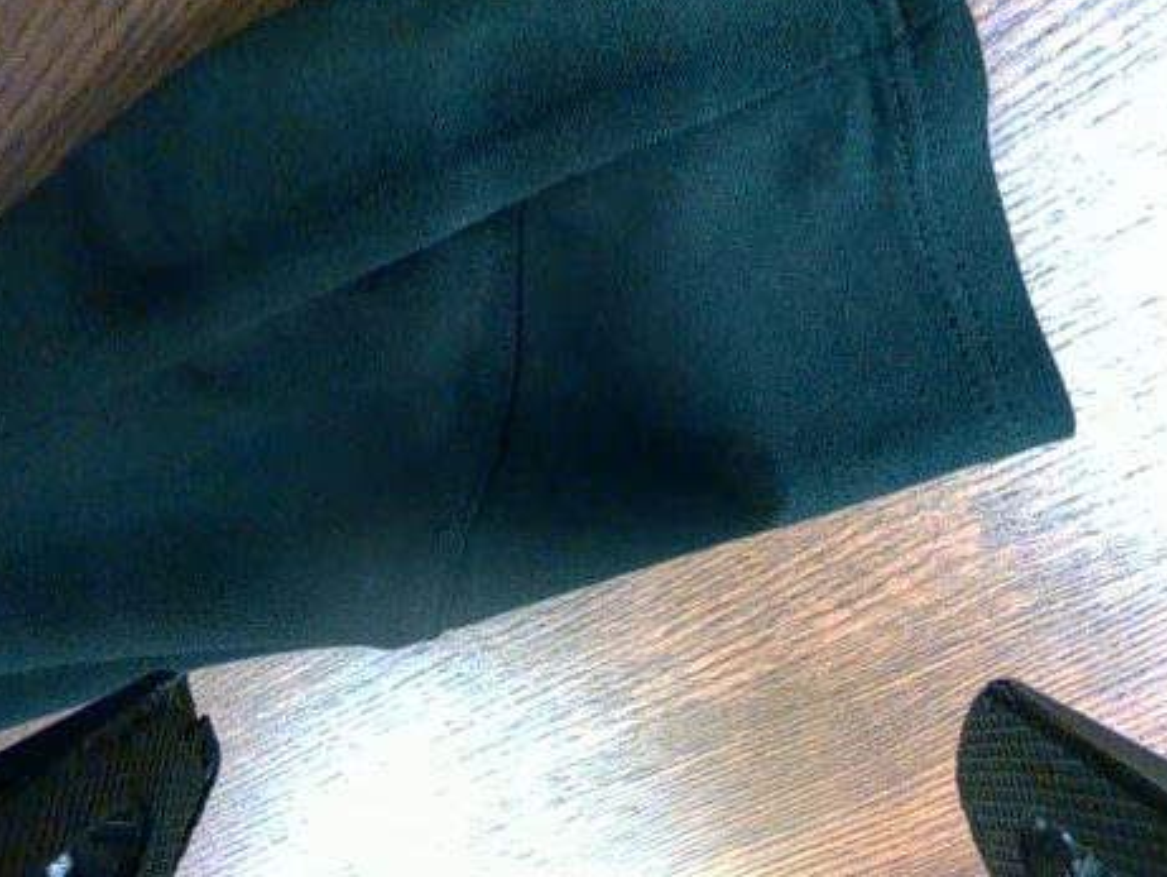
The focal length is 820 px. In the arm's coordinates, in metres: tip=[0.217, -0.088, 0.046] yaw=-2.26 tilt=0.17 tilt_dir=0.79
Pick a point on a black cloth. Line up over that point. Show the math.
Black cloth: pixel (508, 294)
Spot straight below the gripper: (634, 500)
Gap right in the image ≈ -0.021 m
Gap up in the image ≈ 0.035 m
Image right, in the arm's axes = (cos(yaw), sin(yaw)) = (cos(-2.26), sin(-2.26)) = (-0.636, -0.772)
Image up, in the arm's axes = (-sin(yaw), cos(yaw)) = (0.772, -0.636)
Move = gap right × image right + gap up × image up = -0.021 × (-0.636, -0.772) + 0.035 × (0.772, -0.636) = (0.040, -0.006) m
Goal = tip + move = (0.217, -0.088) + (0.040, -0.006) = (0.257, -0.094) m
Distance to move = √(0.040² + (-0.006)²) = 0.040 m
Already lined up (within 0.02 m)? 0.040 ≥ 0.02, so no
